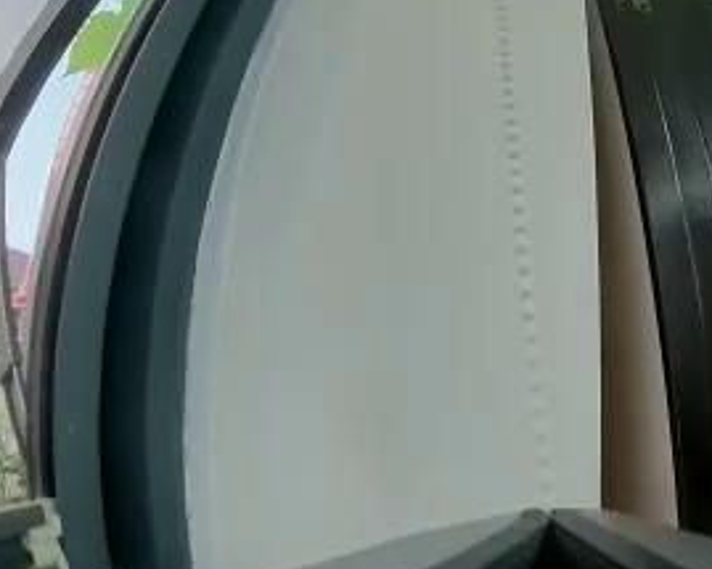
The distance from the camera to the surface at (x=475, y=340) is 8.2 inches.
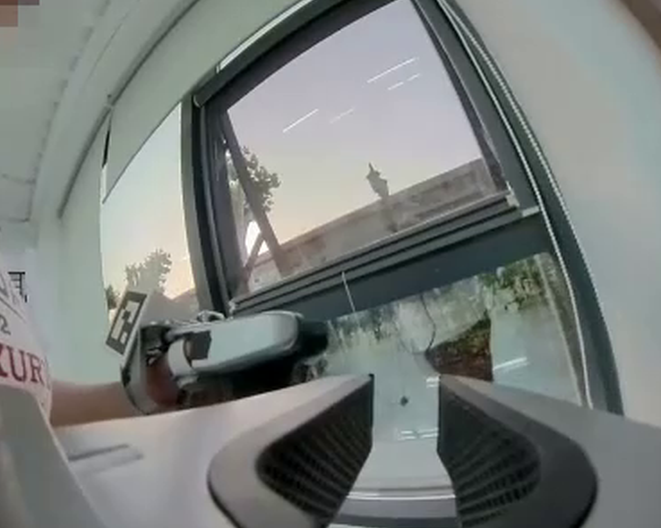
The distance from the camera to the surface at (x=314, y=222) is 26.6 inches.
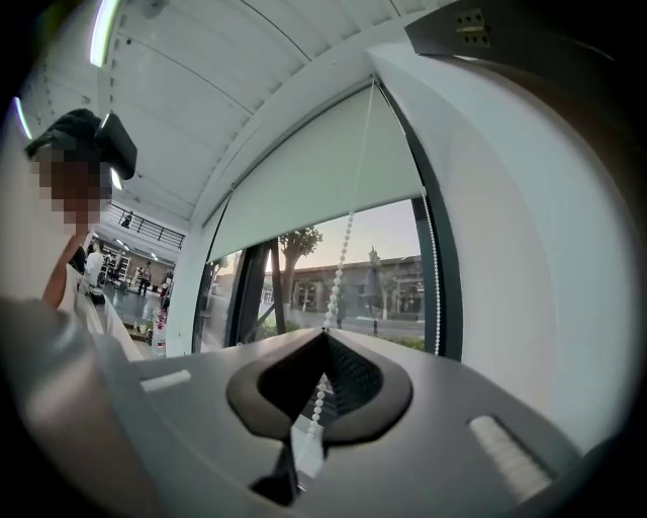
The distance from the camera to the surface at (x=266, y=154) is 44.5 inches.
